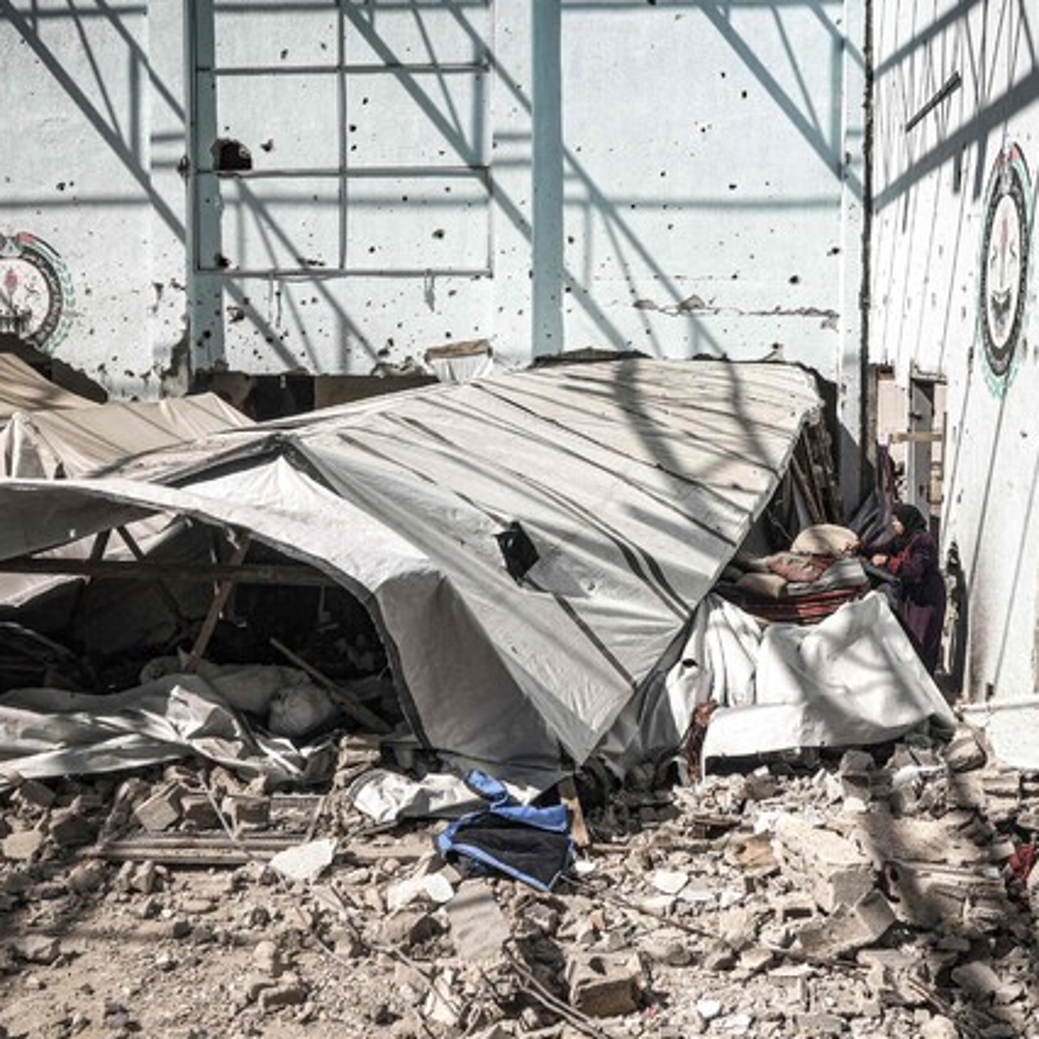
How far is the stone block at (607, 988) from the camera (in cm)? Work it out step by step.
Edges: (567, 984), (647, 984)
Actual size ≈ 27.7 cm
Size in the image = 647 − 567 = 80 px
Focal length ≈ 1390 px
Depth = focal length × actual size ÷ size in the image = 1390 × 27.7 ÷ 80 = 481.3 cm
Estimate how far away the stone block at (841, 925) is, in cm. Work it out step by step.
Edges: (798, 950), (892, 905)
Actual size ≈ 38.5 cm
Size in the image = √((892 − 798)² + (950 − 905)²) = 104 px
Depth = focal length × actual size ÷ size in the image = 1390 × 38.5 ÷ 104 = 514.6 cm
